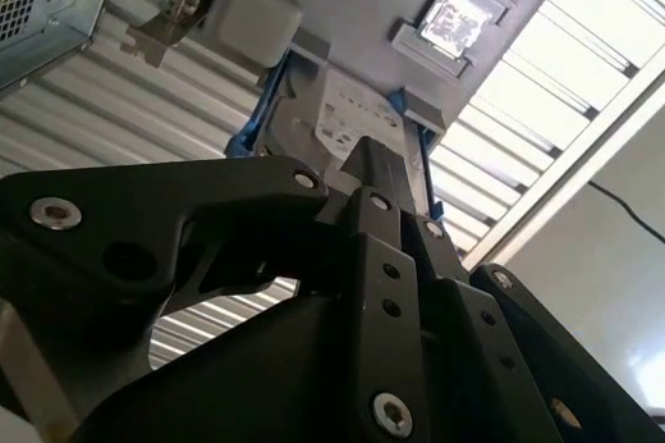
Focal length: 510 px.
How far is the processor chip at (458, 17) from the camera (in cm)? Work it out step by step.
Physical size ≈ 3.5 cm
Opposite edges: (438, 47), (469, 1)
Apparent size = sqrt((469 - 438)^2 + (47 - 1)^2) = 55 px
Distance from the camera = focal length * physical size / apparent size = 510 * 3.5 / 55 = 32.5 cm
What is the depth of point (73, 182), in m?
0.077
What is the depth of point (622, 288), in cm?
109.2
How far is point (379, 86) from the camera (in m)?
0.359
